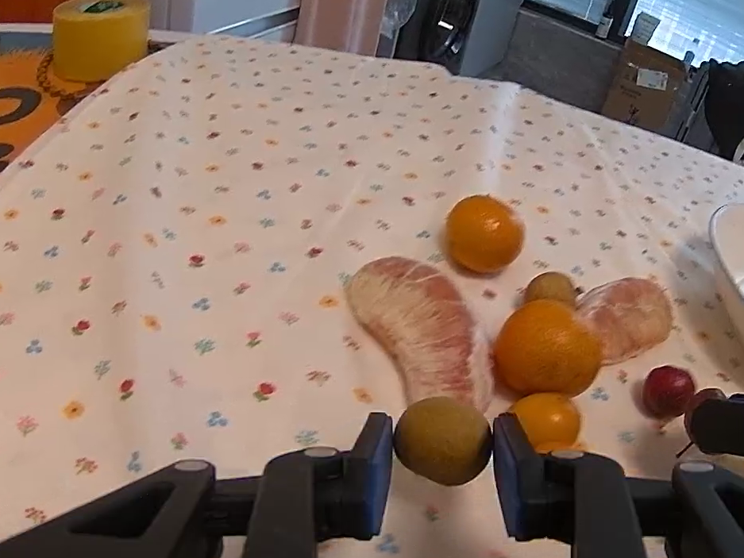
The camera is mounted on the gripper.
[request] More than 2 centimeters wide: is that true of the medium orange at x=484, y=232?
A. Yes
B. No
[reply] A
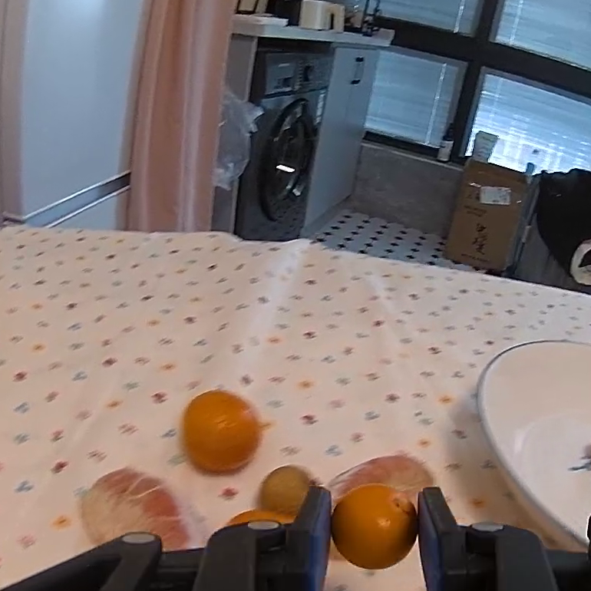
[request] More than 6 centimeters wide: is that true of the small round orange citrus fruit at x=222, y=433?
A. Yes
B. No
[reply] B
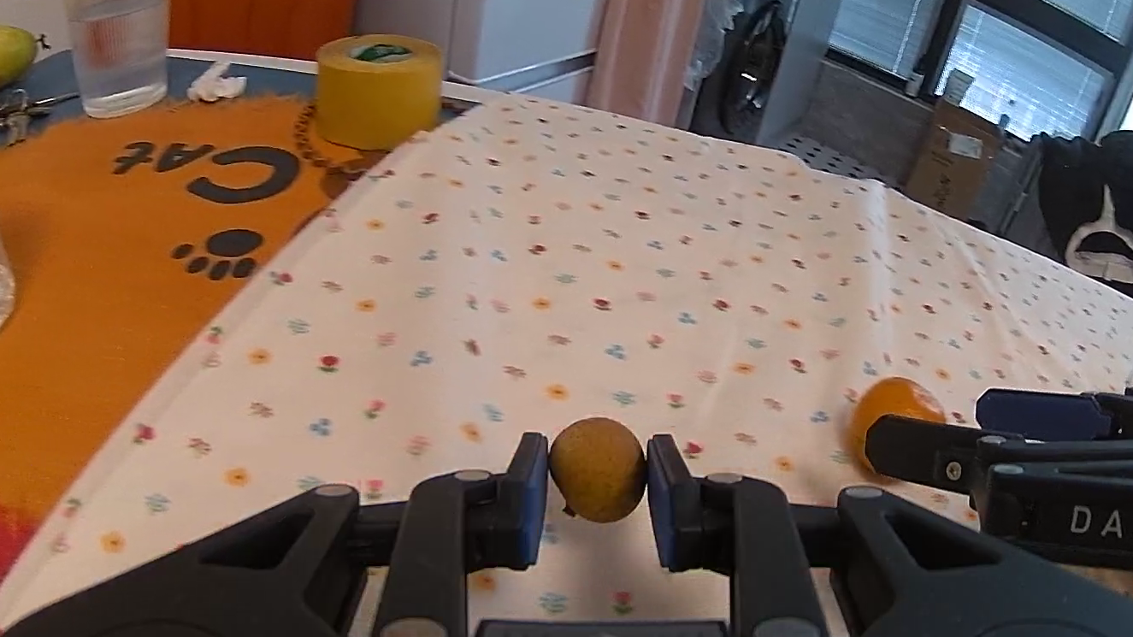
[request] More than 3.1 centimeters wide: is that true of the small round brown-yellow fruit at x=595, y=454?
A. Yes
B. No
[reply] B
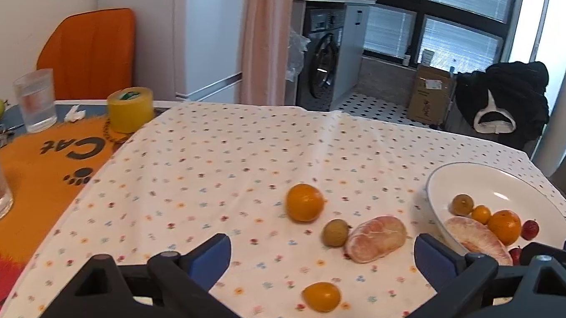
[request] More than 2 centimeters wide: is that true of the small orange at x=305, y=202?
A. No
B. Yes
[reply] B
